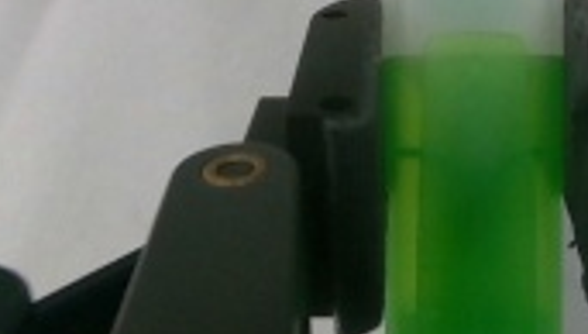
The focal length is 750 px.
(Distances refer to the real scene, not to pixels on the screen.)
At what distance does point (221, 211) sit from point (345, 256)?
16 millimetres

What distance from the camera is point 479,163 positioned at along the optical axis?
0.087 metres

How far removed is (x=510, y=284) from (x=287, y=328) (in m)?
0.038

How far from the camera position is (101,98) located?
18.1 cm

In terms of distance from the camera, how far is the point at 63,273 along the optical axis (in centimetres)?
17.6

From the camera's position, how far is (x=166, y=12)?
18.0 cm

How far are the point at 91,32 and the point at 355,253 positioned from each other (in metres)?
0.122

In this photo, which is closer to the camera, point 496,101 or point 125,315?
point 125,315

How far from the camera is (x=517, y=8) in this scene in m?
0.085

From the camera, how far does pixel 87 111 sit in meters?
0.181

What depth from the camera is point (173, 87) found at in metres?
0.176

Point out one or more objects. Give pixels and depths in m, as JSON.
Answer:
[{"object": "green highlighter", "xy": [472, 63], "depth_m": 0.086}]

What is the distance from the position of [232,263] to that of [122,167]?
0.373 ft

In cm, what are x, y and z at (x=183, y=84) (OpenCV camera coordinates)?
(-2.4, -1.9, 17.5)

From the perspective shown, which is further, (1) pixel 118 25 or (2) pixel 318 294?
(1) pixel 118 25

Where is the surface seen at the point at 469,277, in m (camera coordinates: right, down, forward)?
(0.021, 0.013, 0.089)

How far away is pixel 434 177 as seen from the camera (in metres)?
0.088
